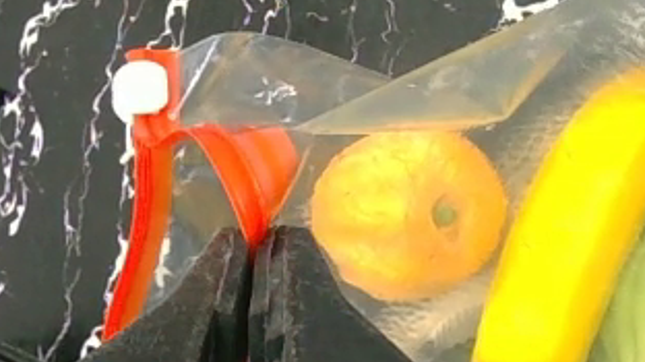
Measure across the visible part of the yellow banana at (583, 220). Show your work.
Real span ≈ 3.5 cm
Edge pixels: (528, 193), (634, 245)
Span in the image = √((634 - 528)² + (245 - 193)²) = 118 px
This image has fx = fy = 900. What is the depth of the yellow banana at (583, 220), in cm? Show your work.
Depth = focal length · real span / span in the image = 900 · 3.5 / 118 = 26.7 cm
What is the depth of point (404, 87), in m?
0.429
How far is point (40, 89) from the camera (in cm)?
60.0
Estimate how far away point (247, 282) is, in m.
0.133
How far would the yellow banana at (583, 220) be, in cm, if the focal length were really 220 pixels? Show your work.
Depth = focal length · real span / span in the image = 220 · 3.5 / 118 = 6.5 cm
